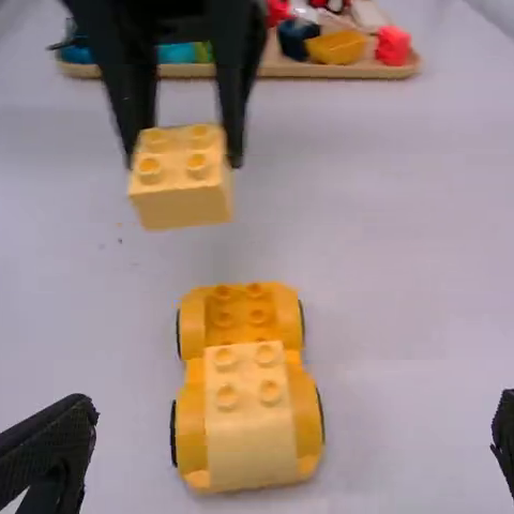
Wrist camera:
In this image, the depth of the yellow block at pixel (180, 179) is roughly 14 cm.
To line up with the yellow block at pixel (180, 179), the gripper must shift left.
Viewed through the wrist-mounted camera, the yellow block at pixel (180, 179) is displaced vertically from the gripper's boresight by 4 cm up.
